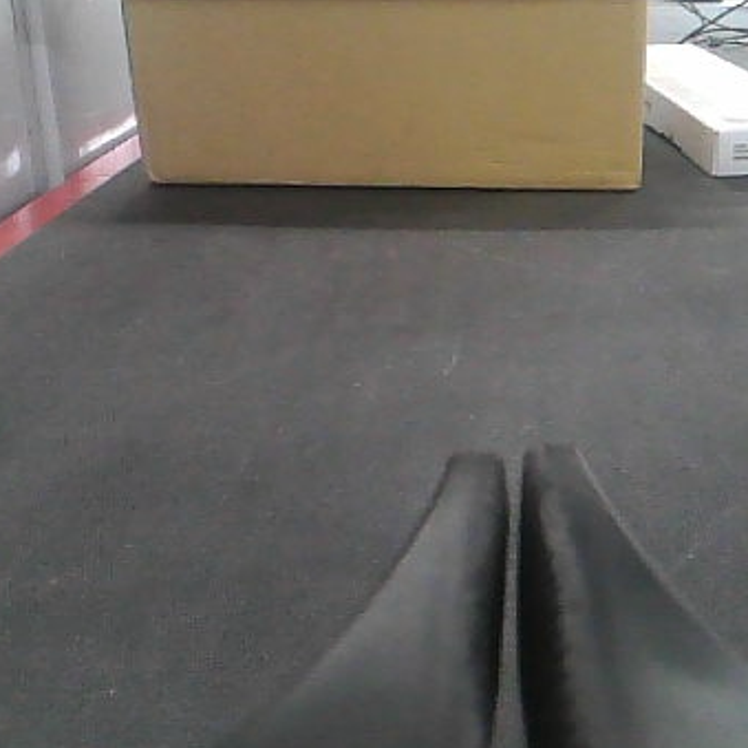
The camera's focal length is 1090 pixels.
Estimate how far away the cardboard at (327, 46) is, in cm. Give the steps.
Actual size: about 44.6 cm
Opposite edges: (130, 45), (642, 48)
Size in the image = sqrt((642 - 130)^2 + (48 - 45)^2) = 512 px
Distance = focal length * actual size / size in the image = 1090 * 44.6 / 512 = 94.9 cm
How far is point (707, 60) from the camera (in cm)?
139.3
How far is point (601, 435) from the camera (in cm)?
54.5
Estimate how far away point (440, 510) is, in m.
0.106
